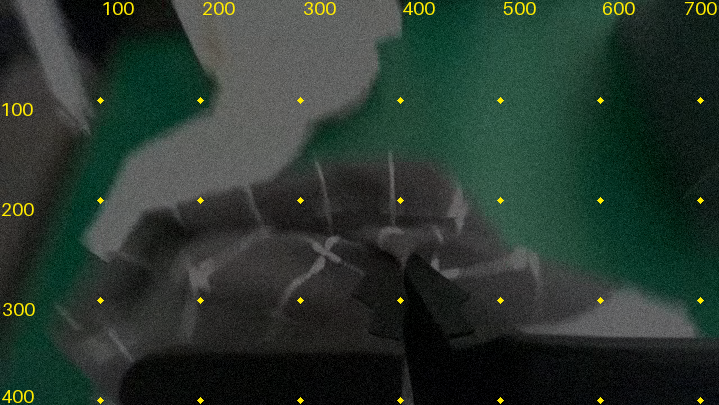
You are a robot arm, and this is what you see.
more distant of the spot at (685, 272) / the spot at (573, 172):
spot at (573, 172)
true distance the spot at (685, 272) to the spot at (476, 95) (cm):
18.0
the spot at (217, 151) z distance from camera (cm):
26.4
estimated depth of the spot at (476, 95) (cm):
29.2
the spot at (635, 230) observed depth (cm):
22.7
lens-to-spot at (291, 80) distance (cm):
27.1
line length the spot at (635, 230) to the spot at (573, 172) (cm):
5.2
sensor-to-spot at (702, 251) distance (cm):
21.5
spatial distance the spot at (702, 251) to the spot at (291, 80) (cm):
28.9
